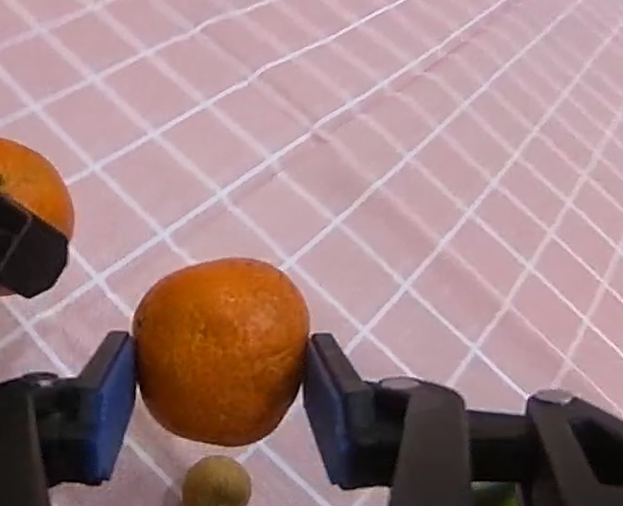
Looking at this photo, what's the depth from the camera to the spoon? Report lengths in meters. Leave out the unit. no spoon in this image
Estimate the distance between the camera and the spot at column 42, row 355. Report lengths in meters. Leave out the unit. 0.253
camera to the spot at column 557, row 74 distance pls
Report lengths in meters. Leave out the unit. 0.525
